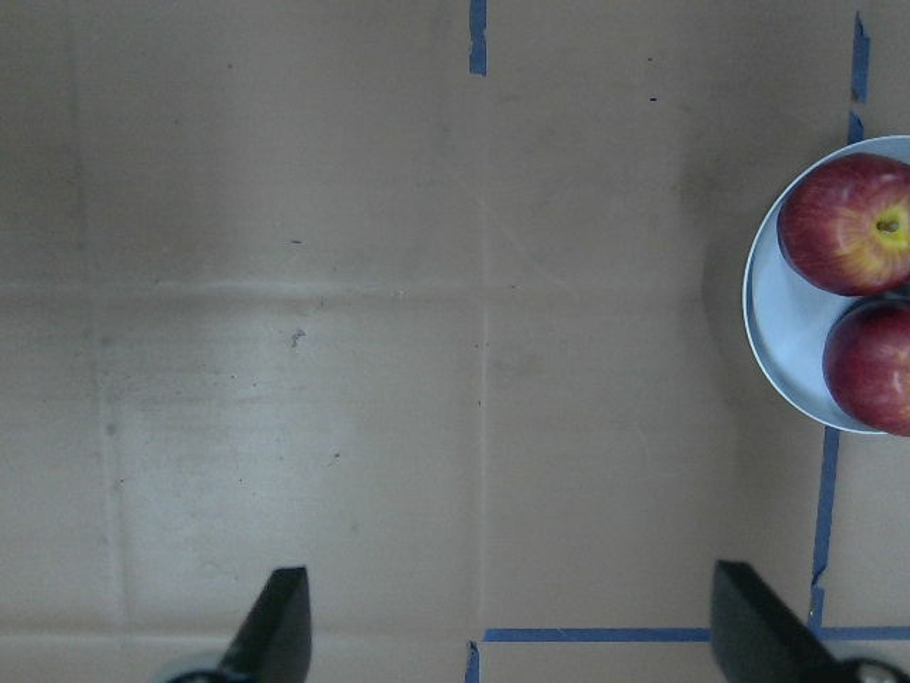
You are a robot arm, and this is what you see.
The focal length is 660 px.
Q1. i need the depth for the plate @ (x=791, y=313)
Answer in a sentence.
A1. In this image, the depth of the plate is roughly 415 millimetres.

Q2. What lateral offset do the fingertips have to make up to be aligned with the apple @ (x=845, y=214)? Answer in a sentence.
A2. The side-to-side move that centers the gripper on the apple @ (x=845, y=214) is 189 millimetres to the right.

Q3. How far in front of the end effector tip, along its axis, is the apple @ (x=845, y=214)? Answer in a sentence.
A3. Only counting the approach direction, the apple @ (x=845, y=214) is forward of the fingertip plane by 199 millimetres.

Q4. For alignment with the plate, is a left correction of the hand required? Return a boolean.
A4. False

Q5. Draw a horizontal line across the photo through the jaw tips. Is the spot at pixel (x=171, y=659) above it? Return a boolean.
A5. False.

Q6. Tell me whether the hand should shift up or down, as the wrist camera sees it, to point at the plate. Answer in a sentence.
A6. As shown by the wrist cam, the gripper reaches the plate in aim by moving up.

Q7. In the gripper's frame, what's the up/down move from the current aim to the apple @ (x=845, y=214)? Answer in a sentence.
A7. For the arm to point straight at the apple @ (x=845, y=214), its up/down shift in the gripper's own frame is 106 millimetres up.

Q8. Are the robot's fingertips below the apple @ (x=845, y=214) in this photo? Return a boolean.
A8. True.

